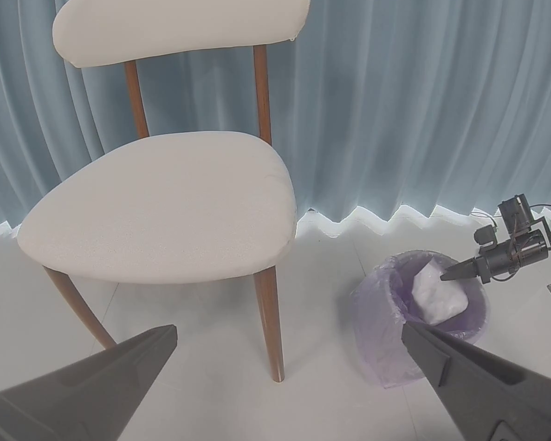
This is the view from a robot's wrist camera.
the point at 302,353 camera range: 58.5 cm
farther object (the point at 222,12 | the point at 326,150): the point at 326,150
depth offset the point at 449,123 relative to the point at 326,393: 20.8 cm
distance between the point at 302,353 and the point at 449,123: 90.5 cm
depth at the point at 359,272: 77.6 cm
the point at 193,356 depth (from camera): 58.7 cm
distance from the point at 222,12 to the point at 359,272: 79.1 cm
